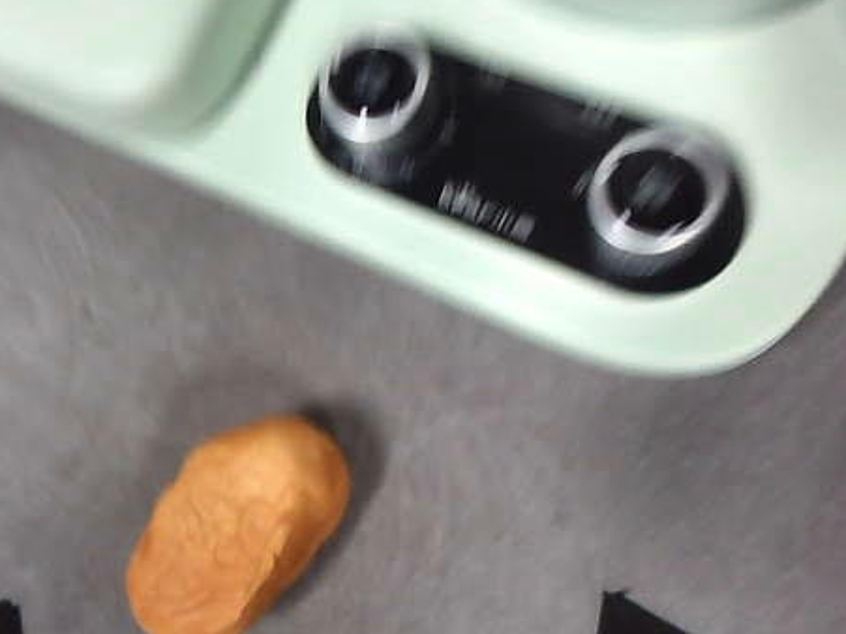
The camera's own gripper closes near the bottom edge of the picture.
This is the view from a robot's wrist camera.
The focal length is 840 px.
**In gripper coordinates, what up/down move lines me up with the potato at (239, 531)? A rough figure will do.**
6 cm down.

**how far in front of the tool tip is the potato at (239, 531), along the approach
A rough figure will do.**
Approx. 14 cm.

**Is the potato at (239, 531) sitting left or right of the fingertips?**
Left.

